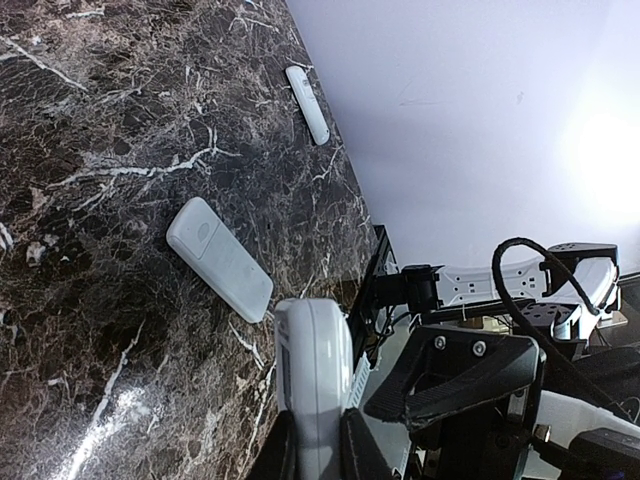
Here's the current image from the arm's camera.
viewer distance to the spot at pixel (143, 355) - 228 millimeters.
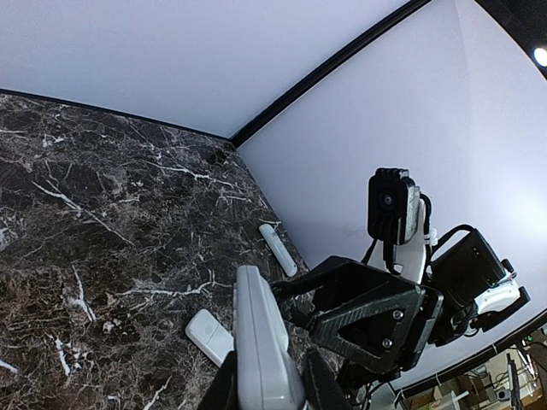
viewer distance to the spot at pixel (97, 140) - 432 millimeters.
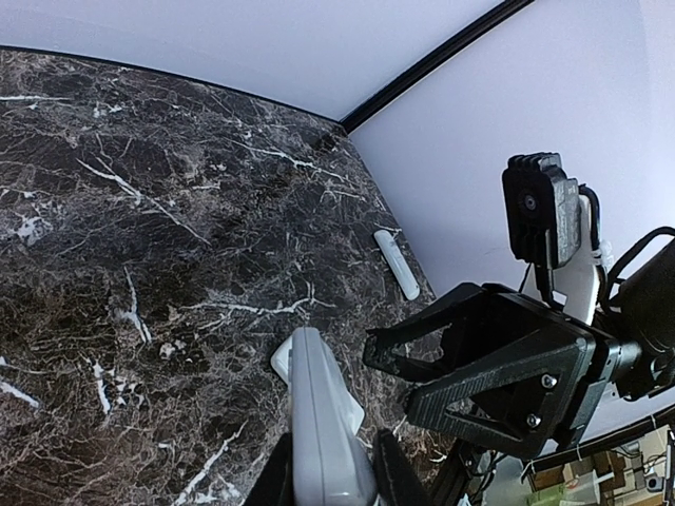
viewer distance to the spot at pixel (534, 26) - 630 millimeters.
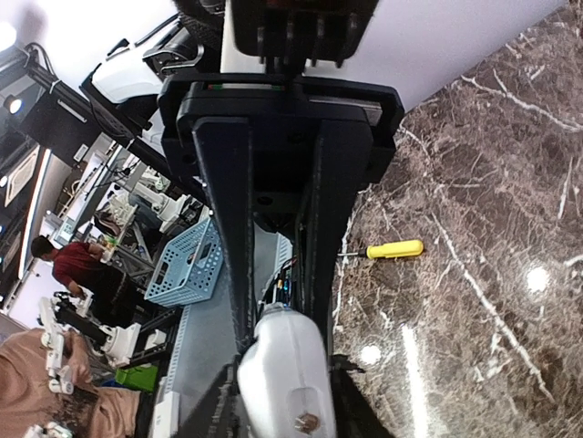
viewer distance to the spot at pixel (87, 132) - 727 millimeters.
